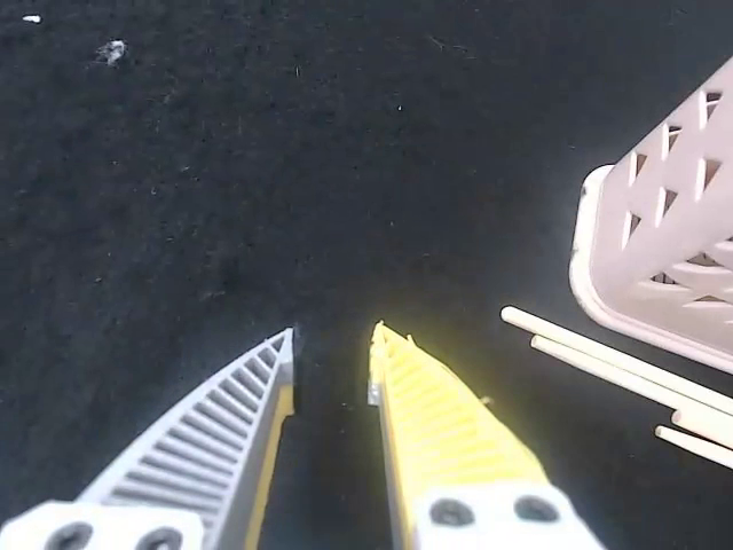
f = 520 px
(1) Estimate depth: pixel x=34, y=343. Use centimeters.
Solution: 15.4cm
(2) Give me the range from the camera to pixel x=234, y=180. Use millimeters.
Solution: 189mm
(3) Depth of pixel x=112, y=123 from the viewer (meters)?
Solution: 0.189m
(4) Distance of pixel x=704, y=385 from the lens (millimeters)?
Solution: 188mm
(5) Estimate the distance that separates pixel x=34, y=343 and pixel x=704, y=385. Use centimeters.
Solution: 22.4cm
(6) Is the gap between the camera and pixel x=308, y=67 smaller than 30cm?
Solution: Yes
